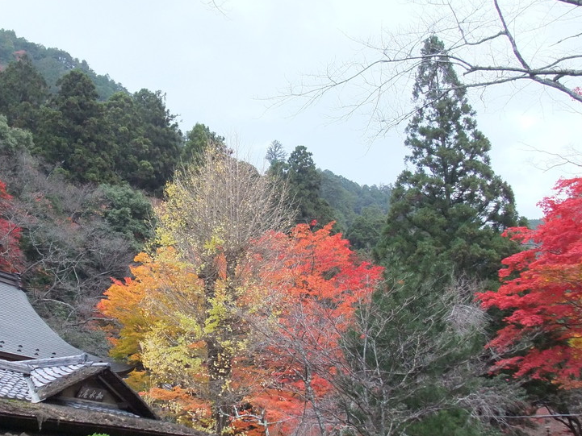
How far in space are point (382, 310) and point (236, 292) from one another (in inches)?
163

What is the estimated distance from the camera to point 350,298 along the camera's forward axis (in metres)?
12.5

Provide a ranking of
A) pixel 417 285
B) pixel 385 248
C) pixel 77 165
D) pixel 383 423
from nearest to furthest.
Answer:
pixel 383 423
pixel 417 285
pixel 385 248
pixel 77 165

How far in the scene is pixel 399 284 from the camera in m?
10.5

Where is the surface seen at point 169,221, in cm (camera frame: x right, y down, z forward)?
(-323, 9, 1470)

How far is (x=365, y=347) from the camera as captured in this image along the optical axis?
9.08 meters

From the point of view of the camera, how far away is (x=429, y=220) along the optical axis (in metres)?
21.3

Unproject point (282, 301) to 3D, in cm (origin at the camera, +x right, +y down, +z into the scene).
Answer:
(-23, 193, 1292)

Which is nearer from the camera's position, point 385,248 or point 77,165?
point 385,248

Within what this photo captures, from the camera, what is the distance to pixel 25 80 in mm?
32577

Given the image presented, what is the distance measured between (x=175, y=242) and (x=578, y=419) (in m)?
13.3

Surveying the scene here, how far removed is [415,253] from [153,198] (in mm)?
13265

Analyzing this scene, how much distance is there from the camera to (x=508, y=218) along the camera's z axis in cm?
2156

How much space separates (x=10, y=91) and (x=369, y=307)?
2878 centimetres

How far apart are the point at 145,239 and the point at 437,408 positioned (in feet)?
60.9

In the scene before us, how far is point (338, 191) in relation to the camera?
46849 mm

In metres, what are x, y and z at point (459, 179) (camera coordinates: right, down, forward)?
(6.24, -1.42, 22.32)

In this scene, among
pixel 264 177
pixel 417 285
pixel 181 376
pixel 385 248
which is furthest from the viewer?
pixel 385 248

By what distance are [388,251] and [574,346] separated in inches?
293

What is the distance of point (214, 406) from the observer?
12274 mm

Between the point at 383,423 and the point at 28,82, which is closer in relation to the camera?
the point at 383,423

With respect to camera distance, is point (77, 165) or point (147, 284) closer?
point (147, 284)

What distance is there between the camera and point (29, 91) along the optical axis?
106ft
